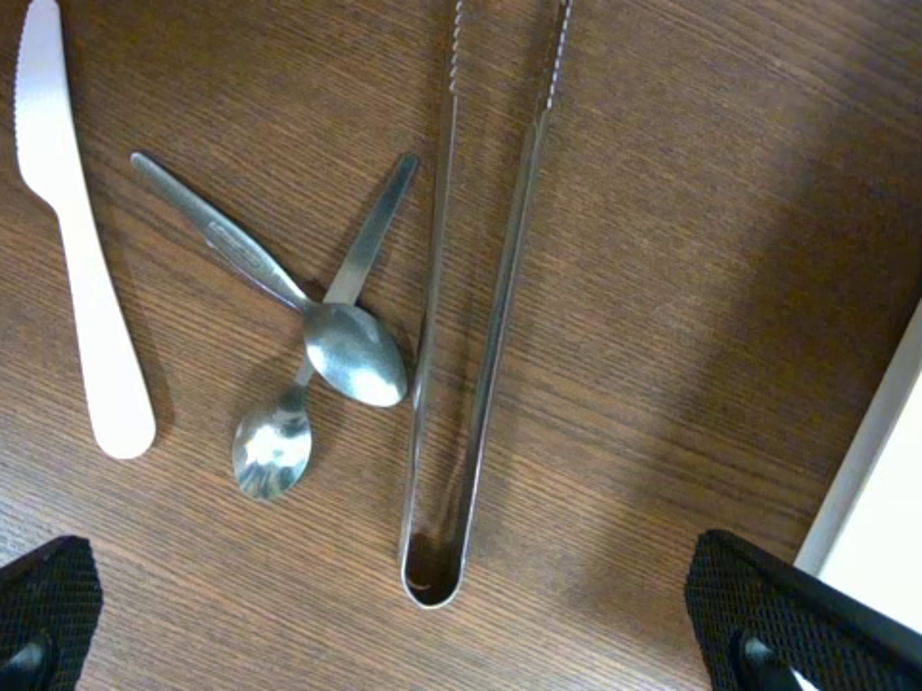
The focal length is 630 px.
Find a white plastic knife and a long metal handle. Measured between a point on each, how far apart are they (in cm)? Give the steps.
White plastic knife: at (120, 405), depth ≈ 22.4 cm
Long metal handle: at (256, 265), depth ≈ 23.0 cm
Offset across the image ≈ 7.0 cm
Depth offset = 23.0 - 22.4 = 0.6 cm
Total distance = sqrt(offset across the image^2 + depth offset^2) = sqrt(7.0^2 + 0.6^2) = 7.0 cm
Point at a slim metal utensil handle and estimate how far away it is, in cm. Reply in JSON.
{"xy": [431, 594], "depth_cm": 23.0}
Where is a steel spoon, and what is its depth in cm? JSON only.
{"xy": [350, 346], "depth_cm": 22.1}
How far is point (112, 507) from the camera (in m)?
0.227
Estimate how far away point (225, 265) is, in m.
0.231
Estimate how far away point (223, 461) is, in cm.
22.9
